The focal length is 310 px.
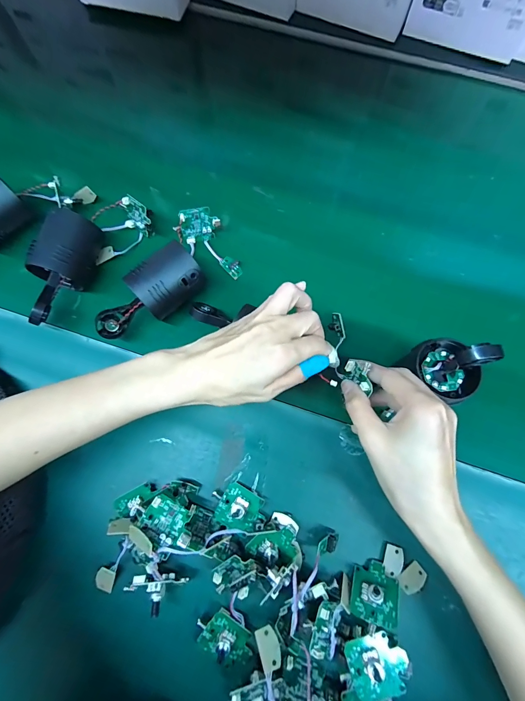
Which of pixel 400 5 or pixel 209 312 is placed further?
pixel 400 5

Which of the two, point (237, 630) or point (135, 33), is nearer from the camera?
point (237, 630)

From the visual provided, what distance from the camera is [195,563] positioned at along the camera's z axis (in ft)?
0.928

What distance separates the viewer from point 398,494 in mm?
214

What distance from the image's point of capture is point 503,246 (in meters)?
1.263

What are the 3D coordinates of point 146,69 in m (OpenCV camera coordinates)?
(-0.200, -0.483, 0.542)

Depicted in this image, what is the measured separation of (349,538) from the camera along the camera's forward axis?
286 mm

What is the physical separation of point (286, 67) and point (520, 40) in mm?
322

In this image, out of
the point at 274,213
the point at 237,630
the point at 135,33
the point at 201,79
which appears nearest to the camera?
the point at 237,630

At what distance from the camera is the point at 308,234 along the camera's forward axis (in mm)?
812

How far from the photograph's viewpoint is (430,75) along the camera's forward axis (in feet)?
1.587

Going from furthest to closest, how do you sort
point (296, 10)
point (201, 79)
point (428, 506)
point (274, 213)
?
point (274, 213) → point (201, 79) → point (296, 10) → point (428, 506)

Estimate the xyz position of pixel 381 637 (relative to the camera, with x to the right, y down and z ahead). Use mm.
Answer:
(93, 224, 246)

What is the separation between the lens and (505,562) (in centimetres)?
28.1

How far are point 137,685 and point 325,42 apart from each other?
2.610ft

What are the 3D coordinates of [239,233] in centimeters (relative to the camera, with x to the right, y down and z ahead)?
(-6.2, -30.8, 83.0)

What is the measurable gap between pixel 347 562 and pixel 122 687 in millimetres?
206

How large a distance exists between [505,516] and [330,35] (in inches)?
25.89

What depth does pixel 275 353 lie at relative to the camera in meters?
0.233

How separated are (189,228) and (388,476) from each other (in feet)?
1.029

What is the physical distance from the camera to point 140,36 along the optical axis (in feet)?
1.630

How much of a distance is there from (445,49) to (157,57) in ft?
1.448

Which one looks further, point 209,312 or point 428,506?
point 209,312
